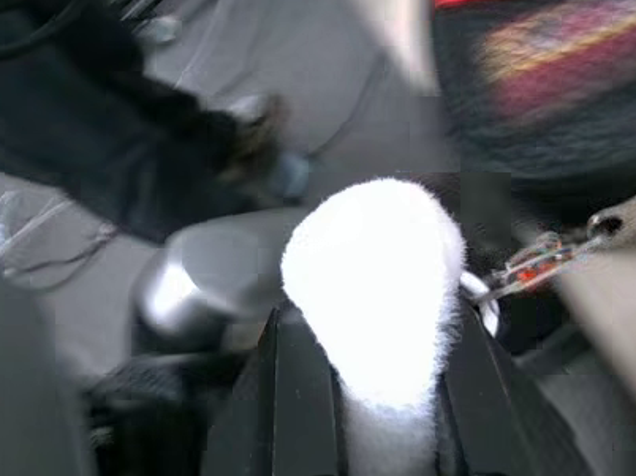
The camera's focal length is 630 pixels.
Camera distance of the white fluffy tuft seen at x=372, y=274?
Approx. 0.071 m
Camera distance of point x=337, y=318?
Approx. 0.071 m
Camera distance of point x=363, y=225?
Approx. 0.074 m
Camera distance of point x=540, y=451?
Approx. 0.062 m
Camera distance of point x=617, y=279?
Approx. 0.164 m
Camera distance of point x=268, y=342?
Approx. 0.075 m
